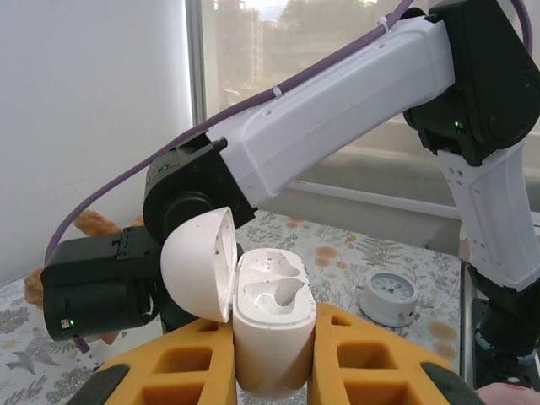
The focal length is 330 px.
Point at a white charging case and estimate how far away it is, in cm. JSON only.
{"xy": [272, 325], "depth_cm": 7.1}
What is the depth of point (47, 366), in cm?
42.6
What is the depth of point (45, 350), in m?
0.450
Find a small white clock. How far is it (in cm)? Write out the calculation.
Position in the image: (387, 295)
Opposite edges: (362, 290), (415, 308)
Apparent size = √((415 - 362)² + (308 - 290)²) = 56 px
Physical size ≈ 8.0 cm
Distance from the camera = focal length × physical size / apparent size = 330 × 8.0 / 56 = 47.1 cm
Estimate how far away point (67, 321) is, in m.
0.223
